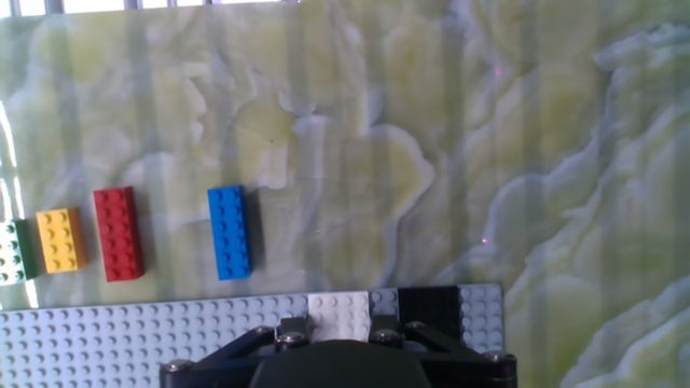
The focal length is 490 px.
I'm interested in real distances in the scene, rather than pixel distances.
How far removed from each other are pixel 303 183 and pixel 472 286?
0.106 meters

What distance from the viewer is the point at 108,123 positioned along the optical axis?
252 mm

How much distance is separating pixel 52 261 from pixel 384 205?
172 mm

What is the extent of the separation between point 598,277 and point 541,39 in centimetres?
13.1

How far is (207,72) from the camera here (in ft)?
0.821

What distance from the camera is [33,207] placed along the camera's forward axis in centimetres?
25.6

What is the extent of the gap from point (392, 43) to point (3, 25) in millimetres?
198

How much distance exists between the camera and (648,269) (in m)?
0.265

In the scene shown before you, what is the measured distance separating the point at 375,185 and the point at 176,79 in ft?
0.382

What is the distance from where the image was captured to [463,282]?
26.4cm

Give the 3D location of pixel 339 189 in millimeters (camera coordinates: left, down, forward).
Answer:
(5, 0, 258)

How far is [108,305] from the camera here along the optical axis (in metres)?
0.260

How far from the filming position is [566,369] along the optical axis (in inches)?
10.63

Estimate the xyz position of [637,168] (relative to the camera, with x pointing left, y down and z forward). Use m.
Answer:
(-0.153, -0.011, 0.259)

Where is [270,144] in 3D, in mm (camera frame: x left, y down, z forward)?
(41, -23, 254)

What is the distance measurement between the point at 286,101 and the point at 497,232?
0.132m

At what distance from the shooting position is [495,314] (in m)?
0.262

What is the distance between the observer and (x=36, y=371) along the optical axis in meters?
0.263
